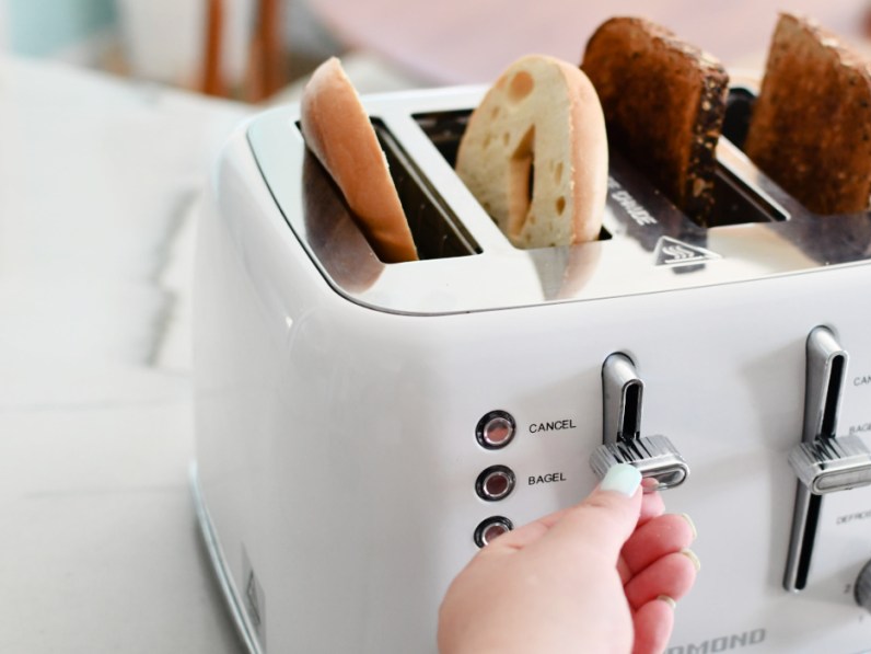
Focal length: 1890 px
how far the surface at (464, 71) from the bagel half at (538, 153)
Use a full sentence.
In the real scene, the surface at (464, 71) and the bagel half at (538, 153) are separated by 92.0 cm, point to point.
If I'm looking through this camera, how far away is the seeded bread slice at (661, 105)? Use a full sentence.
The seeded bread slice at (661, 105) lies at roughly 84.3 cm from the camera.
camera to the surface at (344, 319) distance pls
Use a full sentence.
Seen from the camera, the surface at (344, 319) lies at a depth of 71.2 cm.
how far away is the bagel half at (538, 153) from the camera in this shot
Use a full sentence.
In this image, the depth of the bagel half at (538, 153) is roughly 80.3 cm.
